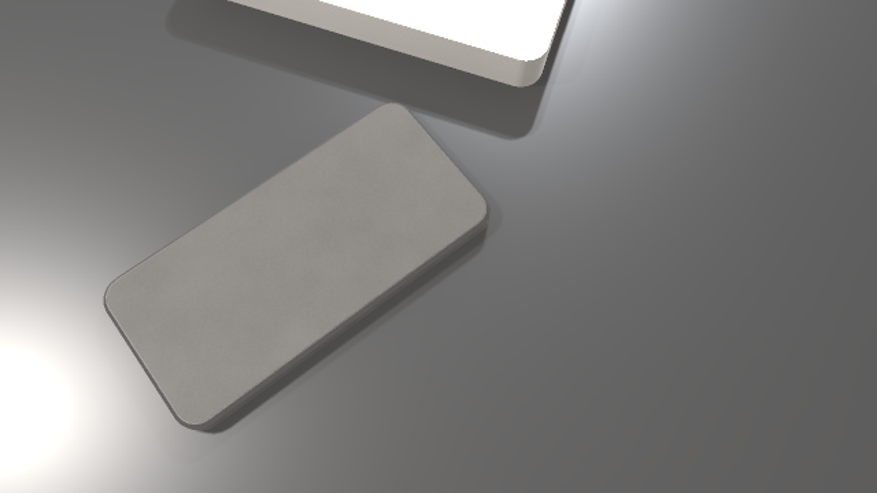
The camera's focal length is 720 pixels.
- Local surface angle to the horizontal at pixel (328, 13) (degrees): 90
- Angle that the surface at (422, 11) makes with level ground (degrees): 0
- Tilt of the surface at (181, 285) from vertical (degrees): 90
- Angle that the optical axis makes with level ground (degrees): 70
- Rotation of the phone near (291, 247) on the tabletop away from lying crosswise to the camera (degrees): 38
